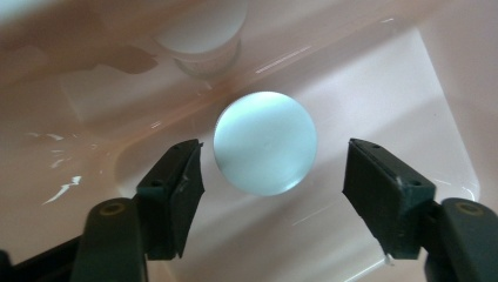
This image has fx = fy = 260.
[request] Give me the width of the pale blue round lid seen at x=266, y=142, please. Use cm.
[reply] 4.0 cm
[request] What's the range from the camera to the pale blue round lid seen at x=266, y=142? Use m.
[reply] 0.098 m
